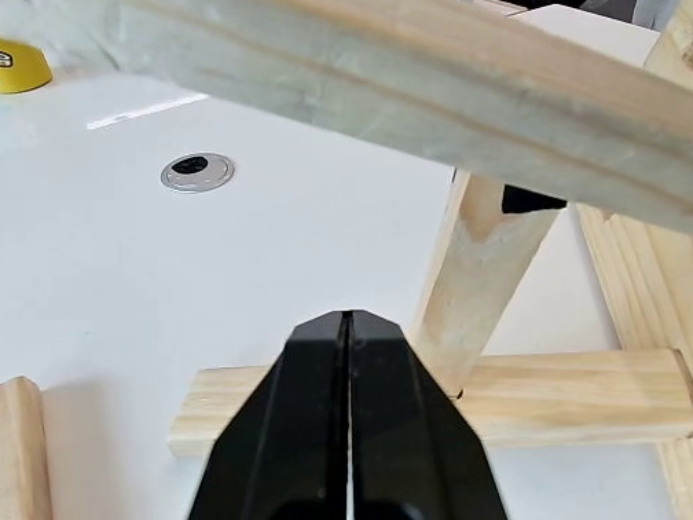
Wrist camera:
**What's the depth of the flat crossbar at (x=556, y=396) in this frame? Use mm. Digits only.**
153

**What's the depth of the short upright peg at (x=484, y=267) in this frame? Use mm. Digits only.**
117

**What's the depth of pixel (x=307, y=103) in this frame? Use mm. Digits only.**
74

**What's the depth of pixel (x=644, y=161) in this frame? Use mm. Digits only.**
80

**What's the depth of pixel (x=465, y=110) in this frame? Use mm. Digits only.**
76

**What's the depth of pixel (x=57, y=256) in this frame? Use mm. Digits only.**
282

